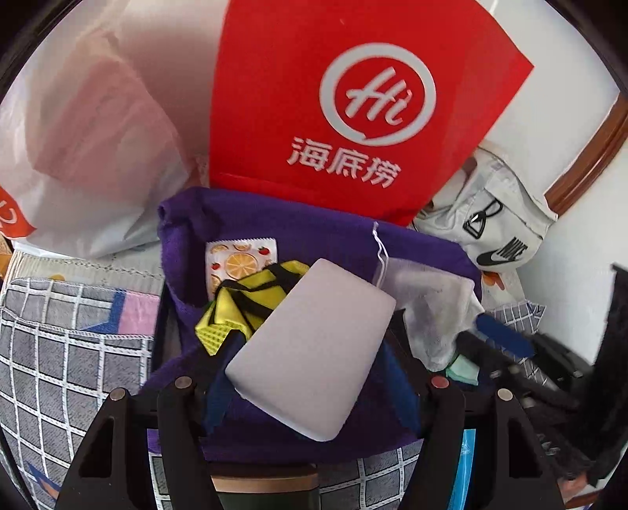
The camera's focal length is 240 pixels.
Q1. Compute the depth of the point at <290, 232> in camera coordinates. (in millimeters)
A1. 225

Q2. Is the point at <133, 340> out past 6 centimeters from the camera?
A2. yes

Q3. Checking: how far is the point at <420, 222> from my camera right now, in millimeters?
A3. 313

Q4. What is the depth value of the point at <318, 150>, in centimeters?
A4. 17.1

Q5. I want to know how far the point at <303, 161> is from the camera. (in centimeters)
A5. 18.1

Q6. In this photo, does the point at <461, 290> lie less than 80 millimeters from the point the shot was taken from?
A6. no

